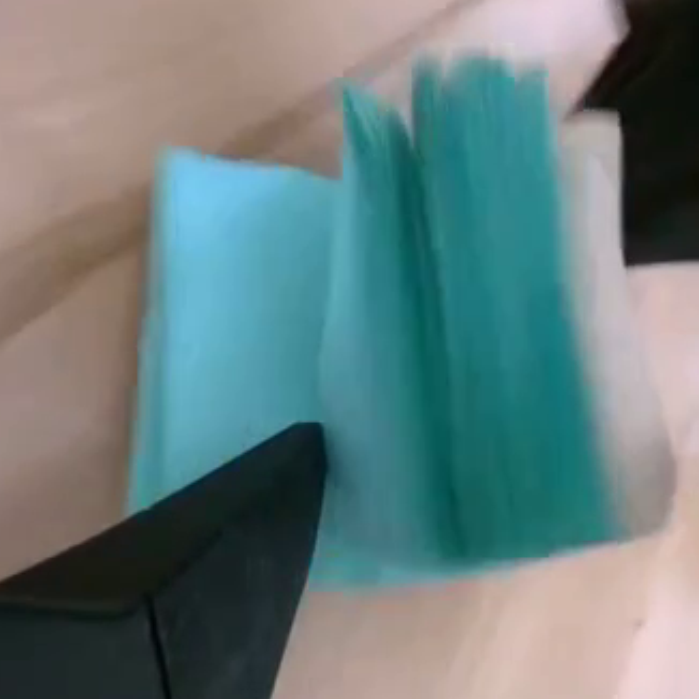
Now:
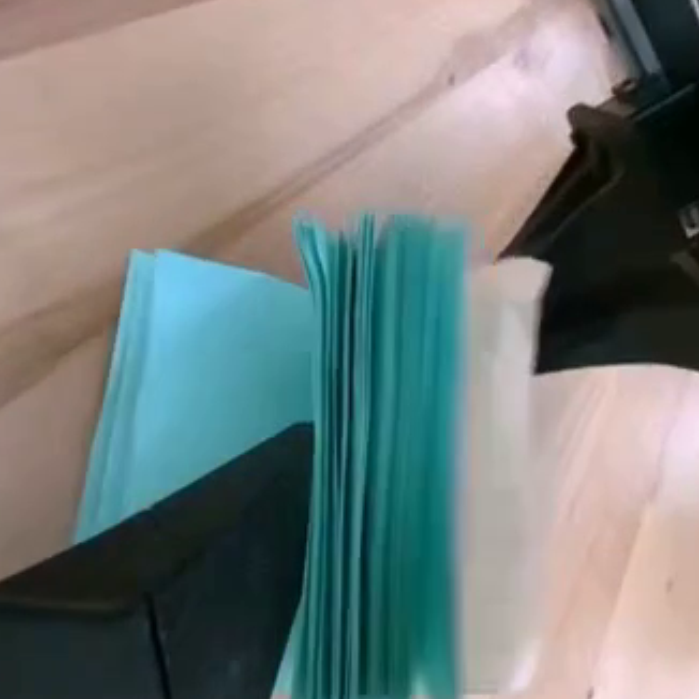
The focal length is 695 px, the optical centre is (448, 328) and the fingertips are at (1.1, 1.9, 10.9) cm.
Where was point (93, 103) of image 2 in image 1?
out of view
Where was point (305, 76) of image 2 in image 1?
out of view
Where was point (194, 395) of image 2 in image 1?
[232, 307]
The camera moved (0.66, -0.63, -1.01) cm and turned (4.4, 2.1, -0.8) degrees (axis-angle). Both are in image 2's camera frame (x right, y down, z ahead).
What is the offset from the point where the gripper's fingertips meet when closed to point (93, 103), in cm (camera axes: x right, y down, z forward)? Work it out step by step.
In image 1: out of view, so can't triangulate
Depth ≈ 12.8 cm
Right of the camera = (x - centre x) × depth / focal length = (93 - 448) × 12.8 / 695 = -6.5 cm
Down from the camera = (y - centre y) × depth / focal length = (103 - 328) × 12.8 / 695 = -4.1 cm
Offset = (right, down, depth) - fingertips = (-6.5, -4.1, 12.8) - (1.1, 1.9, 10.9) = (-7.6, -6.0, 1.9) cm
Would closing now pinch that exact spot? no
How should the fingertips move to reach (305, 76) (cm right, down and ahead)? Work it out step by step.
In image 1: out of view, so can't triangulate
Depth ≈ 17.4 cm
Right of the camera = (x - centre x) × depth / focal length = (305 - 448) × 17.4 / 695 = -3.6 cm
Down from the camera = (y - centre y) × depth / focal length = (76 - 328) × 17.4 / 695 = -6.3 cm
Offset = (right, down, depth) - fingertips = (-3.6, -6.3, 17.4) - (1.1, 1.9, 10.9) = (-4.7, -8.2, 6.5) cm
Would closing now pinch that exact spot? no
